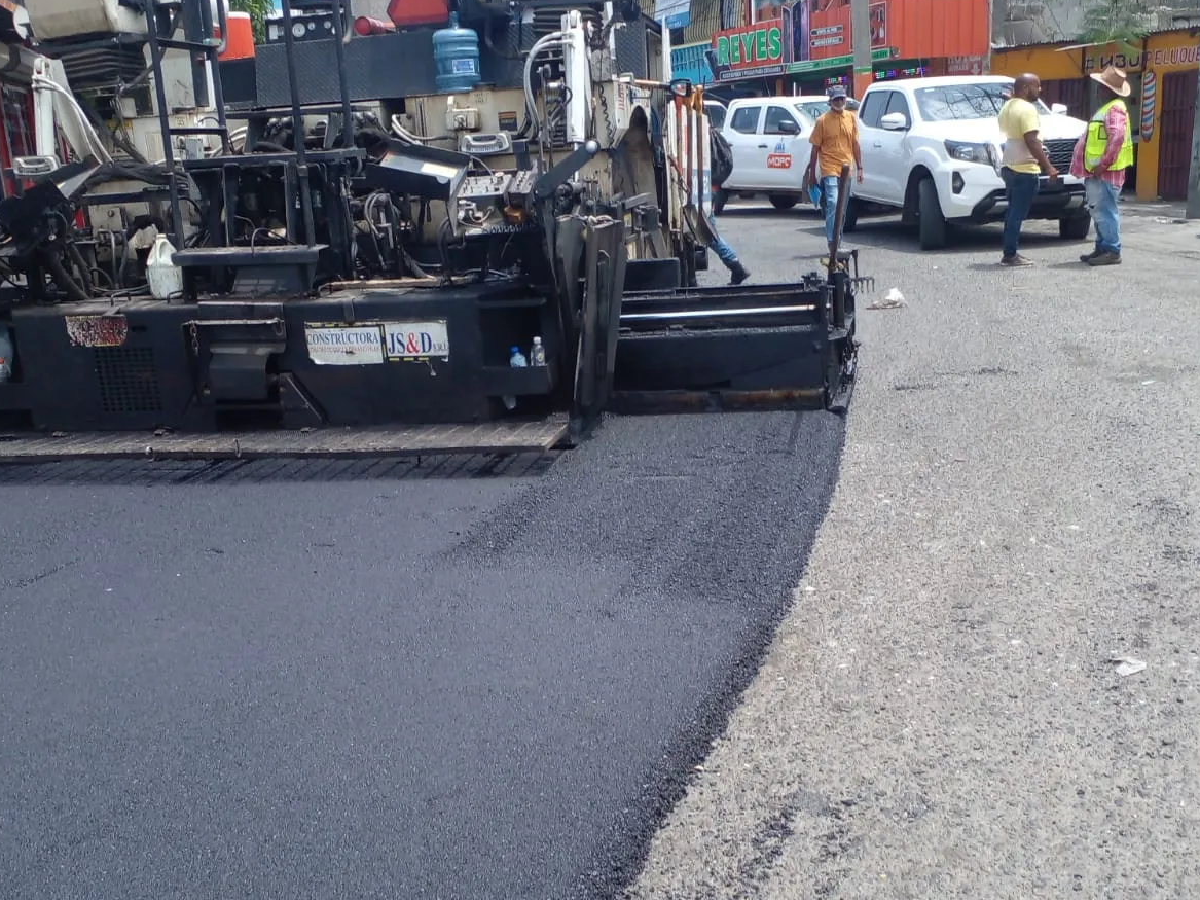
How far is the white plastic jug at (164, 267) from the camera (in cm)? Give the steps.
Endpoints: (159, 234), (172, 299)
Actual span ≈ 36.9 cm
Span in pixels = √((172 - 159)² + (299 - 234)²) = 66 px
Focal length ≈ 1390 px
Distance from the camera = focal length · actual span / span in pixels = 1390 · 36.9 / 66 = 777.1 cm
